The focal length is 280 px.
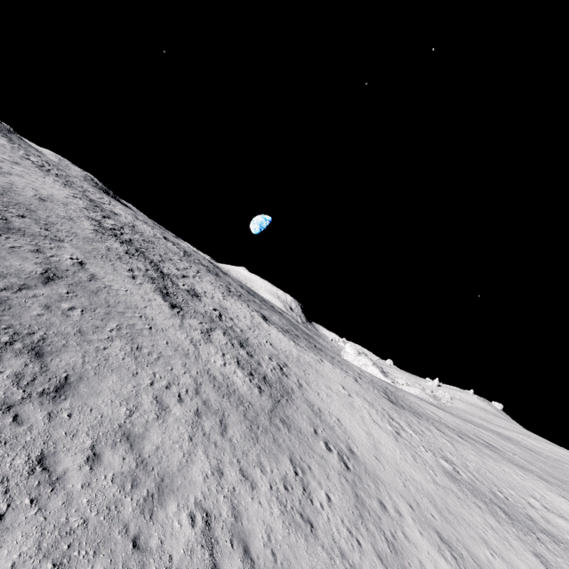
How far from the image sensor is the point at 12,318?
31.9ft

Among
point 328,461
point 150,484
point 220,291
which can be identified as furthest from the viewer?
point 220,291

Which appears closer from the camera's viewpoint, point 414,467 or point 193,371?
point 193,371

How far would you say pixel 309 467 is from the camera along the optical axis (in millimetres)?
12398

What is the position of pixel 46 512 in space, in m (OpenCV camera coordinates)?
(-4.81, 4.61, 5.75)

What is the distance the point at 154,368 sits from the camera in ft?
40.0

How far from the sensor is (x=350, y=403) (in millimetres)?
23828

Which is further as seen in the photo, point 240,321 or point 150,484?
point 240,321

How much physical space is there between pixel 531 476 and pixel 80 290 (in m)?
42.1

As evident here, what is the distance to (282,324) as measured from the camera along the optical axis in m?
47.1

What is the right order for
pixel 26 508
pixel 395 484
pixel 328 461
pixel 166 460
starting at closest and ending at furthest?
1. pixel 26 508
2. pixel 166 460
3. pixel 328 461
4. pixel 395 484

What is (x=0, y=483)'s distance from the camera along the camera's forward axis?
5.72 metres

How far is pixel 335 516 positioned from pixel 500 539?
12.2 m

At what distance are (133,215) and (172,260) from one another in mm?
35106

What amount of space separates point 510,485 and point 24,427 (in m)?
32.8

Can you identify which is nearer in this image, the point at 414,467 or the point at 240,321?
the point at 414,467

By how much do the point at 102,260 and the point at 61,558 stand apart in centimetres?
1834

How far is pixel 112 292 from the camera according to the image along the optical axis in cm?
1639

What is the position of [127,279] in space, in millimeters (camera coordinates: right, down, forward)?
(-10868, -339, 19703)

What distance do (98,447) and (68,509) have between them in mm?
1667

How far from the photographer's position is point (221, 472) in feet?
30.7

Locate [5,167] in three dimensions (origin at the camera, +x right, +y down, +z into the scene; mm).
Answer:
(-26390, -11070, 26938)

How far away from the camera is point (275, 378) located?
19.5m
